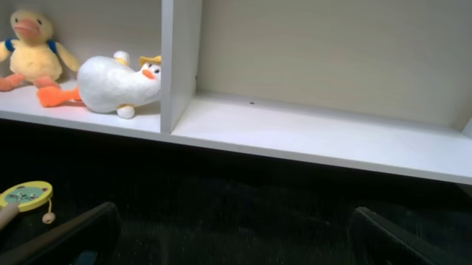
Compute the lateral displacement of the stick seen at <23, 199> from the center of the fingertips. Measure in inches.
It's 10.0 in to the left.
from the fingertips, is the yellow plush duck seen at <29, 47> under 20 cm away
nope
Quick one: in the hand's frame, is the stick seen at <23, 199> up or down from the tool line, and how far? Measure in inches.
Go 5.0 in down.
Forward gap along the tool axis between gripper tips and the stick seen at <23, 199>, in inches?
Close to 5.4 in.
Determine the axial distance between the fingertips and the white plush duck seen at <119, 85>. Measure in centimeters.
About 22.9 cm, forward only.
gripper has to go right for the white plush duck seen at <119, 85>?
nope
